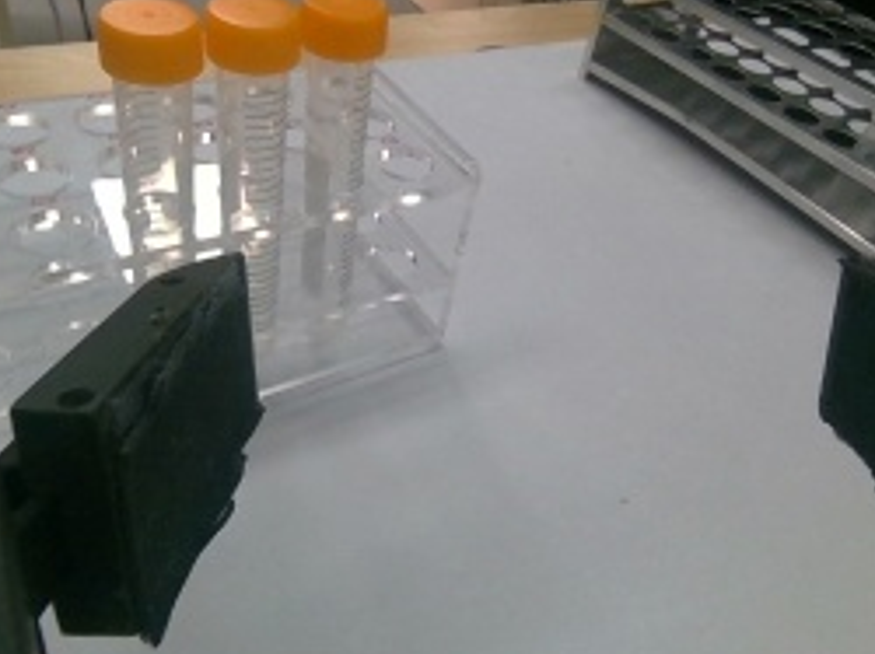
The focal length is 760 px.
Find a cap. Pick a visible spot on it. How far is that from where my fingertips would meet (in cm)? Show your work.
Where the fingertips would meet: pixel (528, 300), depth ~ 11.2 cm
Cap: pixel (148, 50), depth ~ 15.3 cm
Ahead = object depth - fingertip depth = 15.3 - 11.2 = 4.1 cm
Right of the fingertips ~ -7.3 cm
Down from the fingertips ~ -5.0 cm
Distance = sqrt(ahead**2 + right**2 + down**2) = sqrt(4.1**2 + (-7.3)**2 + (-5.0)**2) = 9.8 cm
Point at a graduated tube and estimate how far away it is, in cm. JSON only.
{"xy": [253, 43], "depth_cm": 16.4}
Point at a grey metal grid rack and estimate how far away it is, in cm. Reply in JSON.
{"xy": [785, 47], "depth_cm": 35.7}
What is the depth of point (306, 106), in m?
0.197
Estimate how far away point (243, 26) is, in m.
0.162
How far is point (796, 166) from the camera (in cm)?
37.5
